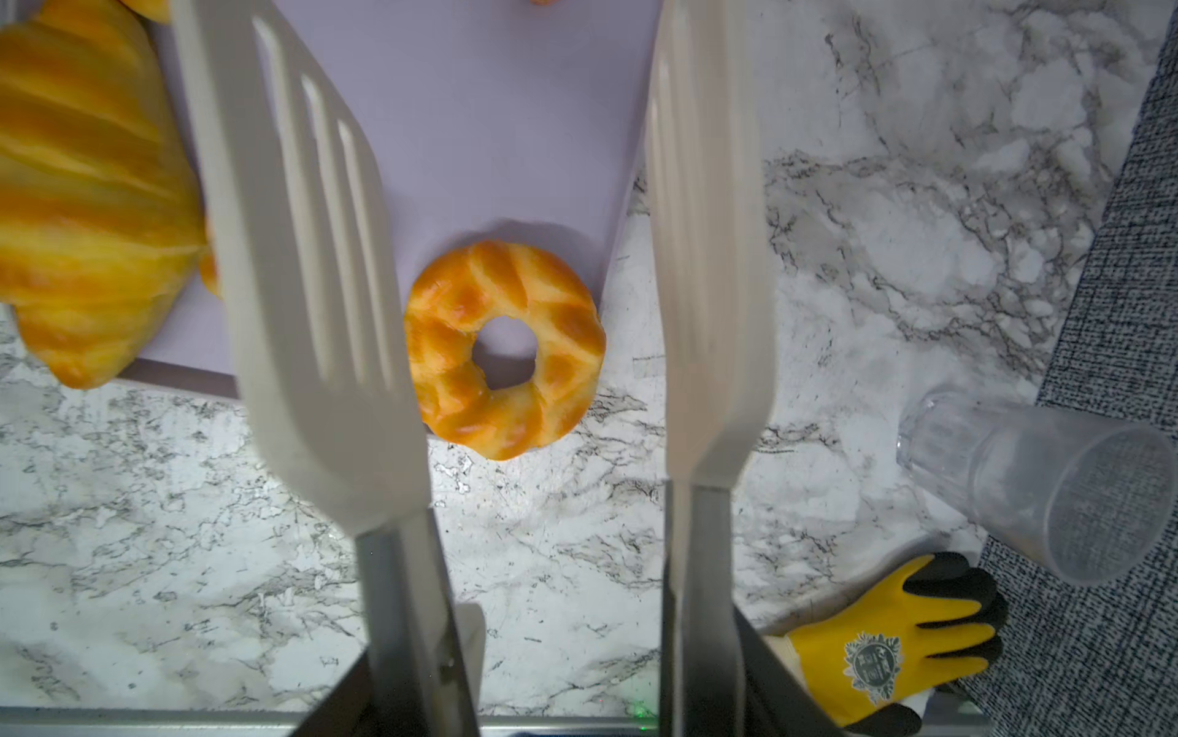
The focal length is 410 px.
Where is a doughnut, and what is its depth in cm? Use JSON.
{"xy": [488, 280], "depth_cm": 20.3}
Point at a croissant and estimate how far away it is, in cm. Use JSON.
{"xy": [100, 195], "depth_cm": 16.0}
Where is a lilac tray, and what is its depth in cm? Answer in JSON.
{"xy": [492, 93], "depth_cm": 20.8}
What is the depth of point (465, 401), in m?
0.210
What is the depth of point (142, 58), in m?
0.180
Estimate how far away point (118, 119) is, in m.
0.169
